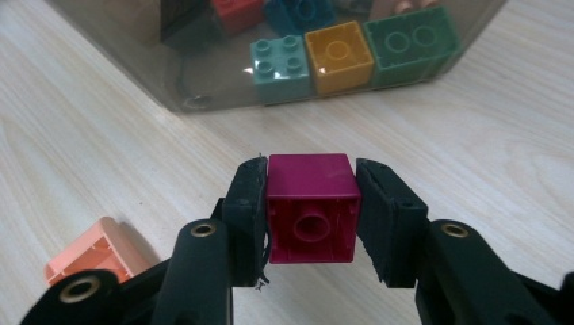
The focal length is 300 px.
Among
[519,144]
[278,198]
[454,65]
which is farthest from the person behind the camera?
[454,65]

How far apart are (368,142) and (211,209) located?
0.098m

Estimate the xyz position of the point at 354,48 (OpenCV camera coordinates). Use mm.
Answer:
(38, -65, 166)

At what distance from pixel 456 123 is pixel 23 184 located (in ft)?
0.873

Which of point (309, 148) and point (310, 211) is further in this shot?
point (309, 148)

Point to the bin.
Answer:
(202, 75)

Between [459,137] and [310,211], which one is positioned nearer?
[310,211]

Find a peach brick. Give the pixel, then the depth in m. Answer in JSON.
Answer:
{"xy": [95, 255], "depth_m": 0.138}

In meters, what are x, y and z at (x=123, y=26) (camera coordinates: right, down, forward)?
(-0.065, -0.055, 0.117)

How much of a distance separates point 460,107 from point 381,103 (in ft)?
0.154

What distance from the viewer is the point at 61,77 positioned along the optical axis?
21.6cm

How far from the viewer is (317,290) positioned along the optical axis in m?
0.142

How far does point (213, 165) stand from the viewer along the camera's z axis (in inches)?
6.88

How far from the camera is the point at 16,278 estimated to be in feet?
0.517

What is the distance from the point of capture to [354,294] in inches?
5.52

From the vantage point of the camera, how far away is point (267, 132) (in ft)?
0.594

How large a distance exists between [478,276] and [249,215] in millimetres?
49

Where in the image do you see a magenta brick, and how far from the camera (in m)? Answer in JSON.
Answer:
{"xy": [313, 209], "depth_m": 0.092}

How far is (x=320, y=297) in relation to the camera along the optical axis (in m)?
0.141

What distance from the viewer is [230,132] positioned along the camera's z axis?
183mm
